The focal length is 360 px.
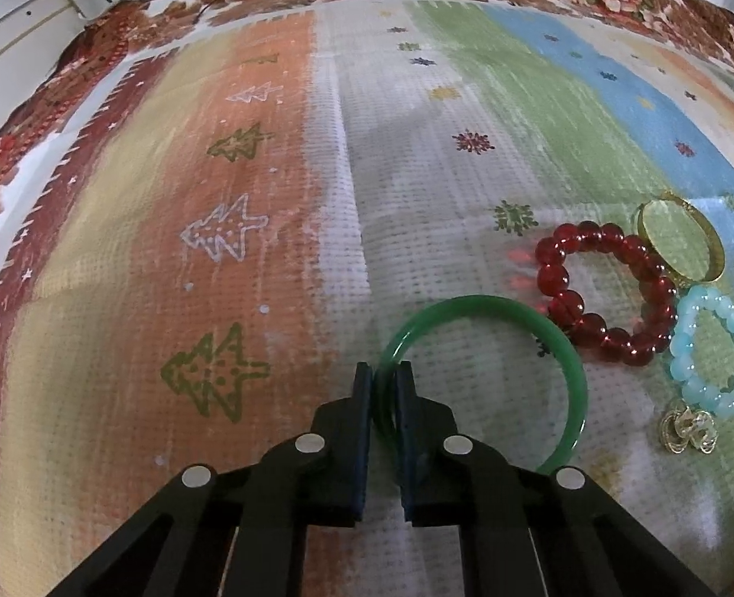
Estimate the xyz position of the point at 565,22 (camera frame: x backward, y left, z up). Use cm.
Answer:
(-36.1, -29.1, 40.9)

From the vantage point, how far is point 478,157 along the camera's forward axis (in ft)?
0.58

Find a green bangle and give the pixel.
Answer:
(565, 353)

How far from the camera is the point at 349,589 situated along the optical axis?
8.0 centimetres

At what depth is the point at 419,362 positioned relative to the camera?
121mm

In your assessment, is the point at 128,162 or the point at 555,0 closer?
the point at 128,162

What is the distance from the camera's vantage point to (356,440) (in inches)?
3.30

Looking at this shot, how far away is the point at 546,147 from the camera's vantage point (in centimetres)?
18.2

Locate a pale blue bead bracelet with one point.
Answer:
(715, 353)

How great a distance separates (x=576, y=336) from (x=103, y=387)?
0.616 feet

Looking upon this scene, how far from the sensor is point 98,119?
27.1 centimetres

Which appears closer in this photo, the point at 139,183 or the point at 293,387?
the point at 293,387

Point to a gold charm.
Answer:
[688,428]

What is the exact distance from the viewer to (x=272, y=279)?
0.14m

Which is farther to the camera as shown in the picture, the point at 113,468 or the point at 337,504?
the point at 113,468

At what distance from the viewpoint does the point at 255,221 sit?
0.521 ft

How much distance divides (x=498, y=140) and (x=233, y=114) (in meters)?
0.18

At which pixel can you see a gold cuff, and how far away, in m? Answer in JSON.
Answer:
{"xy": [682, 240], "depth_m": 0.142}

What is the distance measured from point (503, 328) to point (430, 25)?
14.03 inches

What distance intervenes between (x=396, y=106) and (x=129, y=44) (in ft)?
1.88

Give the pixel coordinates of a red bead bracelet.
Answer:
[606,291]

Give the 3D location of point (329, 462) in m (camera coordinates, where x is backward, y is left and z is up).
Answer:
(-0.077, 0.009, -0.037)
